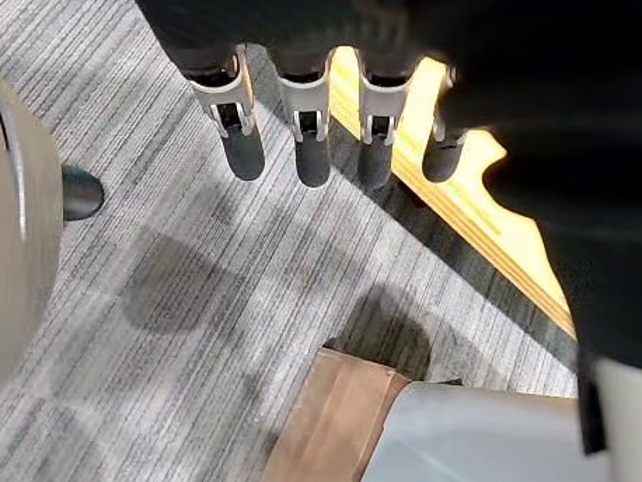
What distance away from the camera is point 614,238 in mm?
47

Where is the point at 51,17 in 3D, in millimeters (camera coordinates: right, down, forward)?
(-308, -256, 511)

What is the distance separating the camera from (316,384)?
1.970 ft

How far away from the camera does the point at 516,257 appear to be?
0.589 m

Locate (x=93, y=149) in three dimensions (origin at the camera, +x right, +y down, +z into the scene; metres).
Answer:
(-0.265, -0.107, 0.516)

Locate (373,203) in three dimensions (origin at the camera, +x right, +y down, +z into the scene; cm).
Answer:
(9.1, -6.0, 70.0)

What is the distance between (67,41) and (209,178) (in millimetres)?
217

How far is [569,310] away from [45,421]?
0.559 meters

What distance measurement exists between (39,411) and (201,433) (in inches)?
7.03

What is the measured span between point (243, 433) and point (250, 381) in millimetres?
68

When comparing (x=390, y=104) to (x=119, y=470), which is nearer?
(x=390, y=104)

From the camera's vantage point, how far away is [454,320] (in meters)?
0.779

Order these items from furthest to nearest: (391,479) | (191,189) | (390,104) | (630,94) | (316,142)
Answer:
(191,189) → (391,479) → (316,142) → (390,104) → (630,94)

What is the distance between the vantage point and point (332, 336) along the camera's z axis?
2.123 ft

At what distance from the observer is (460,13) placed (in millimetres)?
54

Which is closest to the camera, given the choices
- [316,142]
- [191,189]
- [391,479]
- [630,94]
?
[630,94]

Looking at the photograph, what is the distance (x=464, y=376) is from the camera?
0.787 m

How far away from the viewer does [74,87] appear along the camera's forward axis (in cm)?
51.5

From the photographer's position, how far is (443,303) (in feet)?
2.518

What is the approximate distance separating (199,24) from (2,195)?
0.283 feet

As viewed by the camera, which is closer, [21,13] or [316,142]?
[316,142]

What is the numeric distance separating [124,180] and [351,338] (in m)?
0.390

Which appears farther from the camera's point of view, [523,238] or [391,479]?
[523,238]
